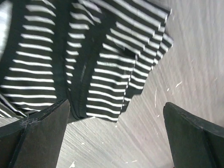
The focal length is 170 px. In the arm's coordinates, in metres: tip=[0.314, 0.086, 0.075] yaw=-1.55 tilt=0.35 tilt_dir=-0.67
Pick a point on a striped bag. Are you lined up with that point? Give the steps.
Striped bag: at (67, 46)
Where the gripper would land: (107, 77)
Offset right in the picture ~ -0.037 m
Offset up in the picture ~ 0.038 m
Picture right, in the arm's axes = (cos(yaw), sin(yaw)) = (cos(-1.55), sin(-1.55)) = (0.021, -1.000)
Picture up, in the arm's axes = (-sin(yaw), cos(yaw)) = (1.000, 0.021)
Move = offset right * picture right + offset up * picture up = -0.037 * (0.021, -1.000) + 0.038 * (1.000, 0.021) = (0.037, 0.038) m
Goal = tip + move = (0.314, 0.086) + (0.037, 0.038) = (0.351, 0.124) m
Distance to move = sqrt(0.037**2 + 0.038**2) = 0.053 m
Lined up (within 0.02 m)? 0.053 >= 0.02, so no
